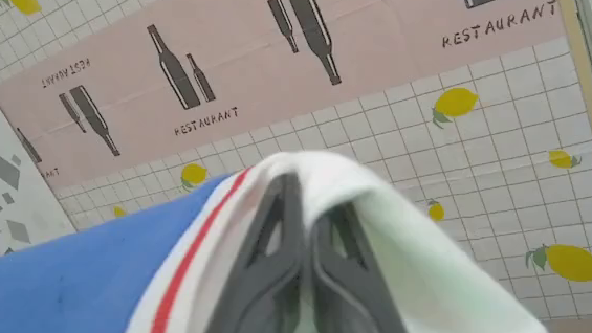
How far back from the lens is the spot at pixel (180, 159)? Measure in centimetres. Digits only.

115.4

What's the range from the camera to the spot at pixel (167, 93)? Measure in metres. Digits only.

1.080

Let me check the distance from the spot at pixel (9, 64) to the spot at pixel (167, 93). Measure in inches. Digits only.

17.3

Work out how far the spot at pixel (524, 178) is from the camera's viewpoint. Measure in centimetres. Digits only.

89.7

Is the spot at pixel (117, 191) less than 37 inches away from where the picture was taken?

no

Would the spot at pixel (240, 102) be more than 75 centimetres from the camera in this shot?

yes

